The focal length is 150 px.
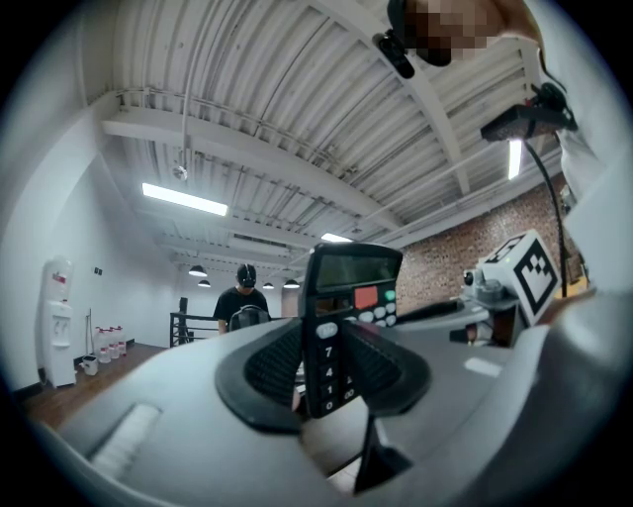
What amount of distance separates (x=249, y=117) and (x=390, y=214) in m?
2.885

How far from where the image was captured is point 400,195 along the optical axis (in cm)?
249.1

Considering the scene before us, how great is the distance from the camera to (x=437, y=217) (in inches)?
104.26

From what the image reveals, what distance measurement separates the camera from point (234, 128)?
1265mm

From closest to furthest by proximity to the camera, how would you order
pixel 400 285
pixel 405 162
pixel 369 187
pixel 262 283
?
pixel 405 162 < pixel 369 187 < pixel 400 285 < pixel 262 283

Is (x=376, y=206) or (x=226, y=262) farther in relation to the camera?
(x=226, y=262)

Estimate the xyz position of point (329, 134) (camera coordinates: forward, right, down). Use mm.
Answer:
(1480, 147, -1329)

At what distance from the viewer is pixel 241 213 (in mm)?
2742

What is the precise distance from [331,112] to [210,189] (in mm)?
2124

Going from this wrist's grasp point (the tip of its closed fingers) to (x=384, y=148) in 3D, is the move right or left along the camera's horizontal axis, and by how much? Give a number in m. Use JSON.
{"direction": "right", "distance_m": 0.869}

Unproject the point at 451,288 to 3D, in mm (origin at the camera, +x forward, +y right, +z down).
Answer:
(2279, 2640, 800)

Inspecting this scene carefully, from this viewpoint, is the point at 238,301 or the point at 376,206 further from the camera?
the point at 376,206

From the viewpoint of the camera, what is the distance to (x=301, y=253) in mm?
4479

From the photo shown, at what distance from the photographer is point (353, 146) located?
1631 mm

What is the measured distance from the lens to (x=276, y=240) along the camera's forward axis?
3.319 m

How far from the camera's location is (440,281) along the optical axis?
8.184 feet

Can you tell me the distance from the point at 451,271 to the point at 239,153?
390.9 cm

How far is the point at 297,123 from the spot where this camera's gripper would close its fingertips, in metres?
1.893

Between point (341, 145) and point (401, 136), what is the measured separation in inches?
30.32

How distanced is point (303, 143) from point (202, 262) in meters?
5.000

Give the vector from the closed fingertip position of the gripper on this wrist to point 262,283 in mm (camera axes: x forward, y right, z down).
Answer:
(4559, -1816, 1126)

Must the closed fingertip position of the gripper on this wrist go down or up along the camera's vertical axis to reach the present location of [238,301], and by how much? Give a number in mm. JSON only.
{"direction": "down", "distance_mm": 417}

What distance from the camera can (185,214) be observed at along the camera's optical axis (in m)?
2.209

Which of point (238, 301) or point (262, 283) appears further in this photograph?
point (262, 283)

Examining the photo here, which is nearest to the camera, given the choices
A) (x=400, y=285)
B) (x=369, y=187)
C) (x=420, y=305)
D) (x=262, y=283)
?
(x=369, y=187)

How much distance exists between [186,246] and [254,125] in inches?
153.27

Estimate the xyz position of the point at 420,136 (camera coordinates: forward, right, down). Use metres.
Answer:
(1.397, 1.325, -1.434)
